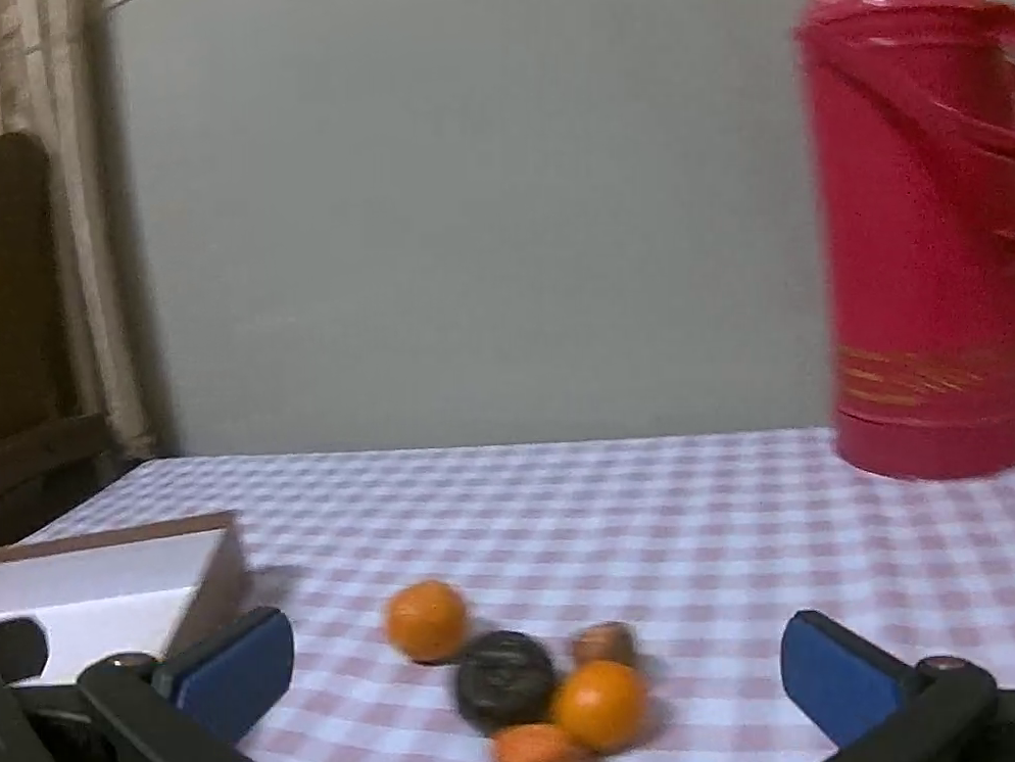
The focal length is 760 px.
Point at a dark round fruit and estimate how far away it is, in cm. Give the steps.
Location: (505, 680)
Edge pixels: (451, 693), (555, 666)
Size in pixels = √((555 - 451)² + (693 - 666)²) = 107 px
True size ≈ 4.0 cm
Depth = focal length · true size / size in pixels = 760 · 4.0 / 107 = 28.4 cm
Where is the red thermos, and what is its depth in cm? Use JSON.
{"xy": [927, 203], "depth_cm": 38.1}
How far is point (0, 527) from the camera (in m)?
0.594
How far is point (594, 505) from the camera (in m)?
0.481
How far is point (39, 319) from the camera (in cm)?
69.7
